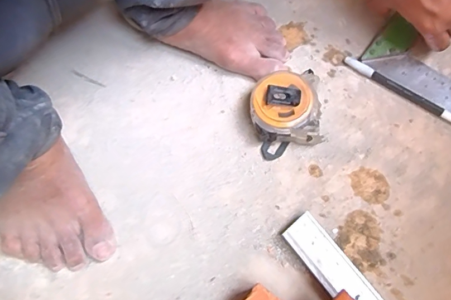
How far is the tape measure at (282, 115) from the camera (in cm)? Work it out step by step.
Opposite edges: (278, 71), (278, 158)
True size ≈ 9.5 cm
Size in the image = 158 - 71 = 87 px
Focal length ≈ 400 px
Depth = focal length · true size / size in the image = 400 · 9.5 / 87 = 43.7 cm
